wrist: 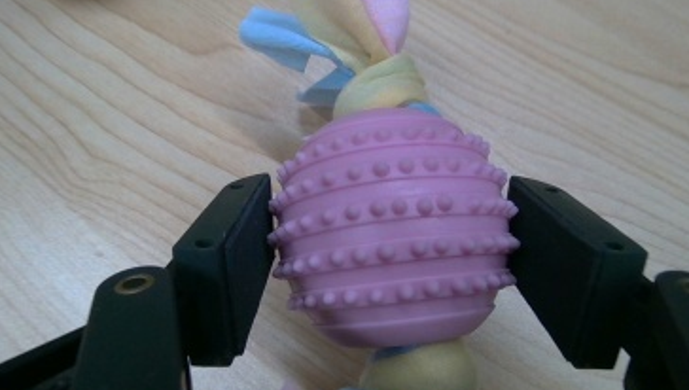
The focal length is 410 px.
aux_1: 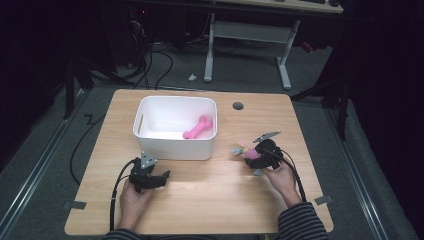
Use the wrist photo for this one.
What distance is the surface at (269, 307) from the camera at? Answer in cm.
14 cm
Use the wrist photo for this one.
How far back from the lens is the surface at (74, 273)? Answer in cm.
14 cm
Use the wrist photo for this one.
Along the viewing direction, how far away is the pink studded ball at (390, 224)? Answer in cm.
8 cm
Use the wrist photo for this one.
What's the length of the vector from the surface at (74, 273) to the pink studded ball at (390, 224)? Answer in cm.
12 cm
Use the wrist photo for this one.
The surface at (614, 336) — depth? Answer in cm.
7 cm
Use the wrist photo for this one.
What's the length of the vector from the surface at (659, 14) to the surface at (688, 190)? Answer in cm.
8 cm
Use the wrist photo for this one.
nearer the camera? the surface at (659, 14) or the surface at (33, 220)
The surface at (33, 220)
